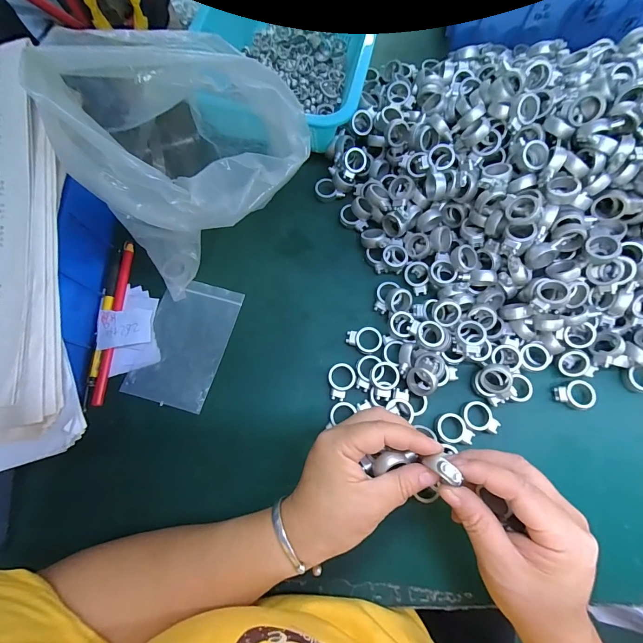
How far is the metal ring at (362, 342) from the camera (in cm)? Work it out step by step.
Edges: (345, 340), (383, 340)
True span parallel to the image plane ≈ 3.7 cm
Span in the image = 383 - 345 = 38 px
Focal length ≈ 340 px
Depth = focal length × true span / span in the image = 340 × 3.7 / 38 = 33.1 cm
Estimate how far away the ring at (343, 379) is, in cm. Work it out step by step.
Edges: (341, 363), (341, 400)
True span parallel to the image plane ≈ 3.5 cm
Span in the image = 400 - 363 = 37 px
Depth = focal length × true span / span in the image = 340 × 3.5 / 37 = 32.2 cm
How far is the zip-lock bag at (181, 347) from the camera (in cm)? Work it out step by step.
Edges: (211, 285), (161, 406)
True span parallel to the image plane ≈ 12.9 cm
Span in the image = √((211 - 161)² + (406 - 285)²) = 131 px
Depth = focal length × true span / span in the image = 340 × 12.9 / 131 = 33.5 cm
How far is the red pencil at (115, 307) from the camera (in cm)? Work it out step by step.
Edges: (130, 242), (96, 406)
True span parallel to the image plane ≈ 16.6 cm
Span in the image = √((130 - 96)² + (406 - 242)²) = 167 px
Depth = focal length × true span / span in the image = 340 × 16.6 / 167 = 33.8 cm
